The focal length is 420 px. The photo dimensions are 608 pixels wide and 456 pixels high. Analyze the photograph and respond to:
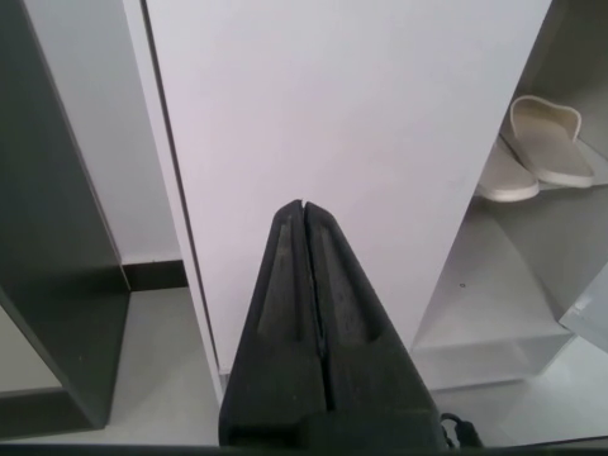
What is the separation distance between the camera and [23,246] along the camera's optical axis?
0.399 metres

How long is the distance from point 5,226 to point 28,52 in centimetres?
20.6

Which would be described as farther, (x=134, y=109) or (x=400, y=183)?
(x=134, y=109)

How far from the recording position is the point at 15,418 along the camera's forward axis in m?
0.511

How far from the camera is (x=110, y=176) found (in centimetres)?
59.6

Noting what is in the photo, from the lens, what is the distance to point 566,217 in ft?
1.871

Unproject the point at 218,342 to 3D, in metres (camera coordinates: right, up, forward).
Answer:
(-0.097, -0.129, 0.455)

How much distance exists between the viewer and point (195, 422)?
0.593m

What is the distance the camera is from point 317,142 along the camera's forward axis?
0.990 feet

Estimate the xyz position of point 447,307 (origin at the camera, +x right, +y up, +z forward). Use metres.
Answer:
(0.199, -0.111, 0.595)

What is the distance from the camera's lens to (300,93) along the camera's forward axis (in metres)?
0.274

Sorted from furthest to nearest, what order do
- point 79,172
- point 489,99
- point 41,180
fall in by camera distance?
point 79,172
point 41,180
point 489,99

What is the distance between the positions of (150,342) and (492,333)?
20.63 inches

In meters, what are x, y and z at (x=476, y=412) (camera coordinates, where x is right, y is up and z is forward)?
(0.258, -0.278, 0.638)

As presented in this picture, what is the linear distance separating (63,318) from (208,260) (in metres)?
0.247

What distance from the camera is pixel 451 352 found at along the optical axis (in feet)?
1.983

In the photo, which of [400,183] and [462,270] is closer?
[400,183]

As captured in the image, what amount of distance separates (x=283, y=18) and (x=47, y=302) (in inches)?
15.54

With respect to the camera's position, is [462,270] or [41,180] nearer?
[41,180]

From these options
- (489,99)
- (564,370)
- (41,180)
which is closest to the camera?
(489,99)

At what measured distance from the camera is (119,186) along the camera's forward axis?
61.0 cm

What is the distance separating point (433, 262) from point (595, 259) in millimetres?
249

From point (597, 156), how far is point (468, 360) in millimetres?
314
